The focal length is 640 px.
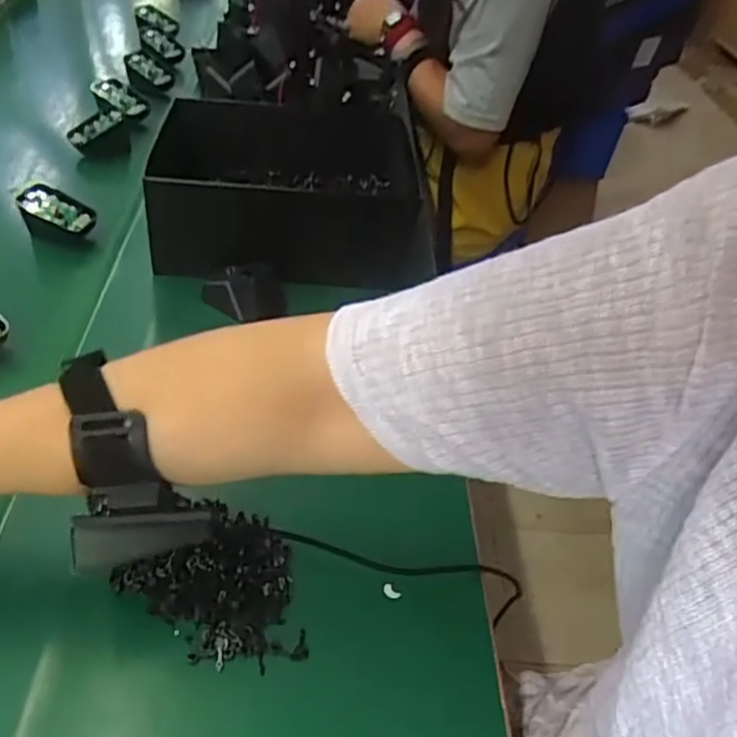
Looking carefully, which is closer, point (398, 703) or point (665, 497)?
point (665, 497)

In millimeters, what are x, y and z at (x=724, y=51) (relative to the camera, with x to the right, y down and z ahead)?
(1080, -944, 2377)

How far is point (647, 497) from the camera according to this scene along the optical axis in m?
0.258

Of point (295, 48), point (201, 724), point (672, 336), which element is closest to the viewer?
point (672, 336)

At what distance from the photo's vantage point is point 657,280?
228 mm

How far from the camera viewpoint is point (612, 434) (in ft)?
0.795

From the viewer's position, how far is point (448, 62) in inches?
39.31

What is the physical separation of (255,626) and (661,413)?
22.6 cm

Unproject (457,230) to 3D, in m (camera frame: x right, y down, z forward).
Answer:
(0.135, -0.211, 1.122)

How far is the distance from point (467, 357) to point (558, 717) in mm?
256

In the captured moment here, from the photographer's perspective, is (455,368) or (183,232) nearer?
(455,368)

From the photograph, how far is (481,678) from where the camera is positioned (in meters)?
0.326

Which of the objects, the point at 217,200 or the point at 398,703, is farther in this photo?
the point at 217,200

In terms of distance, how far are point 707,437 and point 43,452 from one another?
271 millimetres

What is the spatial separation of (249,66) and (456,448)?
629mm

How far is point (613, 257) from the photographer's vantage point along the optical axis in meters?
0.239

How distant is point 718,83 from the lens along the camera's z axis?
7.825 ft

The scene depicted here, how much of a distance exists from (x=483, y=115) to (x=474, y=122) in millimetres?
14

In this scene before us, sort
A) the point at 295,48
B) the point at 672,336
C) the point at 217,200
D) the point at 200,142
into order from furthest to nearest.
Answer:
the point at 295,48, the point at 200,142, the point at 217,200, the point at 672,336

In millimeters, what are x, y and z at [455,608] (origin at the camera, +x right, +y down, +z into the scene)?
(50, 139, 358)

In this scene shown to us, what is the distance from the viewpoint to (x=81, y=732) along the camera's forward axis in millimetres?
268

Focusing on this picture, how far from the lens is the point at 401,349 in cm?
26.9

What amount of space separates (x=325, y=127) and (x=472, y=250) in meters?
0.520
